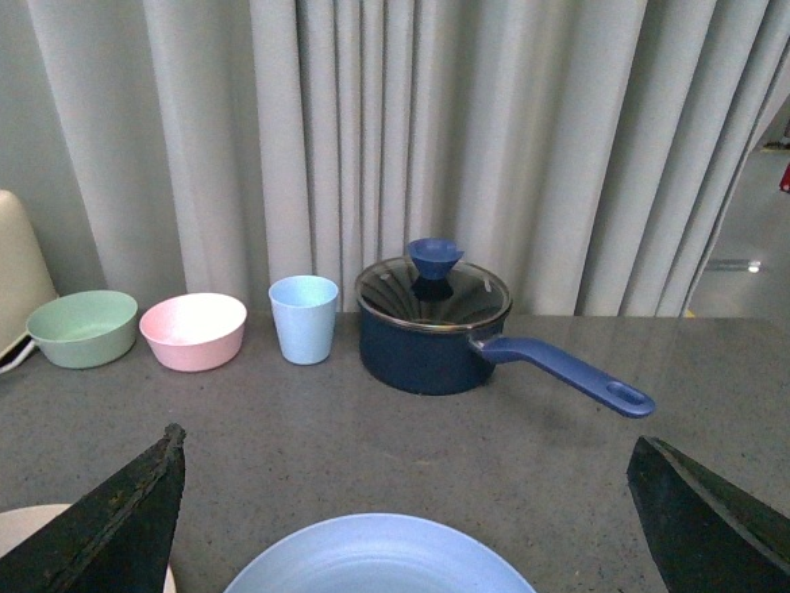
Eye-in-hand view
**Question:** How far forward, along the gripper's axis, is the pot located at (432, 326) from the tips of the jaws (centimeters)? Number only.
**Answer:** 37.8

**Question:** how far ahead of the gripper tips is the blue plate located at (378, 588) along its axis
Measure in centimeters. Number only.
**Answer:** 15.4

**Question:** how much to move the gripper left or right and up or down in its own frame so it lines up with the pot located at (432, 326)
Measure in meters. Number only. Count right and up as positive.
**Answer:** (0.062, -0.187)

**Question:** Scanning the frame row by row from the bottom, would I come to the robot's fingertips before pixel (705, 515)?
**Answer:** no

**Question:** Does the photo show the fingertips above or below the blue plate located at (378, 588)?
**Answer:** above

